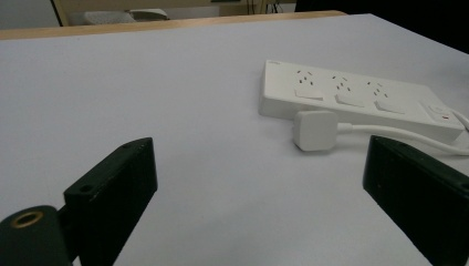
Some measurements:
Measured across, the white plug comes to 1.5 inches.
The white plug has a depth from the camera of 8.5 inches.
